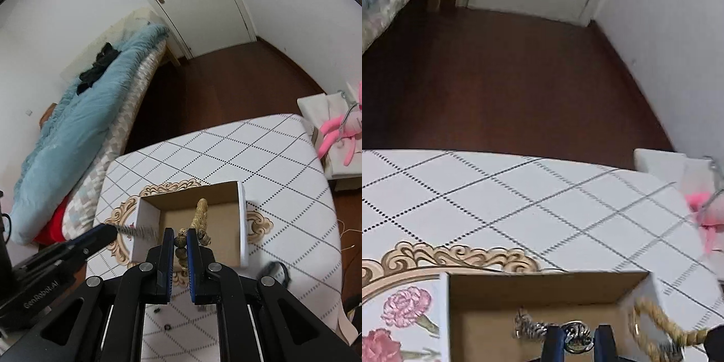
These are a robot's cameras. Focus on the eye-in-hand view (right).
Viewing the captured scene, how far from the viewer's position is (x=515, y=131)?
1.128 metres

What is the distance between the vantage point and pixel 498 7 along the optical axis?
1.922 metres

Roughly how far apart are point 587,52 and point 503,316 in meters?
1.778

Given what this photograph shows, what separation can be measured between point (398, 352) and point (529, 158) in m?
0.272

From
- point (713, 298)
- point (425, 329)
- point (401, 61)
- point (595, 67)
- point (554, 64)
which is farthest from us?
point (595, 67)

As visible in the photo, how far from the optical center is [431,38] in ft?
4.851

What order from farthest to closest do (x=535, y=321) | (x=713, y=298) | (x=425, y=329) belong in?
1. (x=713, y=298)
2. (x=535, y=321)
3. (x=425, y=329)

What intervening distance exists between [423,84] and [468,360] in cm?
119.5

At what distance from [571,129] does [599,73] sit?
1.922 ft

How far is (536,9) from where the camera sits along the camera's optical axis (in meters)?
1.962

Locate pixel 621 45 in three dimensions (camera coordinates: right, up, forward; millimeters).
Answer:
(419, 799, 1681)

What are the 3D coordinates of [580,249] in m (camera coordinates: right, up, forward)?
(0.040, -0.073, 0.334)

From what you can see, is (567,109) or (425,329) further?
(567,109)

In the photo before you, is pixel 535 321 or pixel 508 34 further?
pixel 508 34

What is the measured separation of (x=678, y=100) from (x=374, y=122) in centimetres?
114.4

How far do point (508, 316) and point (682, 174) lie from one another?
29.96 inches

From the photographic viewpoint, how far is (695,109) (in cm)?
107.3

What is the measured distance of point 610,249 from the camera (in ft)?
1.128

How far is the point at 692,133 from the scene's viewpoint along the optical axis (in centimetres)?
108.8

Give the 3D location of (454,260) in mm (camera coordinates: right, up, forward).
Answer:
(-86, -73, 290)

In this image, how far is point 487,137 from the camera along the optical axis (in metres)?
1.074

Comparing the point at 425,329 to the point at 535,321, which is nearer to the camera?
the point at 425,329

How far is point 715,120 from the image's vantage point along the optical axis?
0.972m
